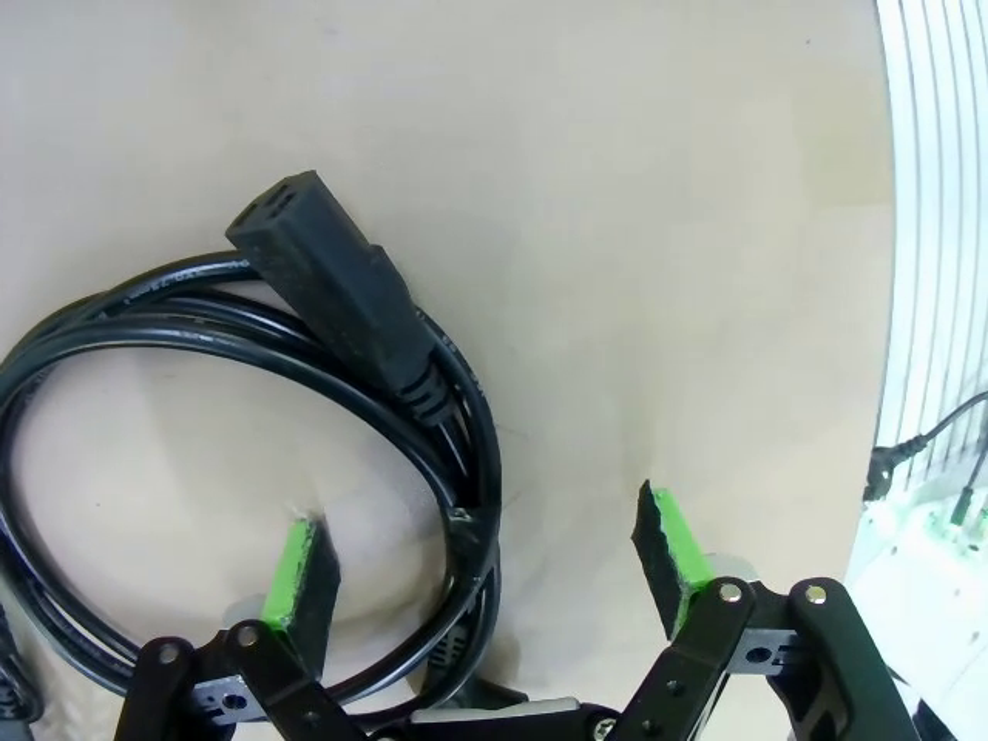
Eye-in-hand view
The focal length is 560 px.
> How far away from the viewer does the chunky connector @ <332, 284> sit? Roughly is fine.
The chunky connector @ <332, 284> sits about 9 cm away.
> I need the width of the chunky connector @ <332, 284>. Roughly is fine.
About 2 cm across.
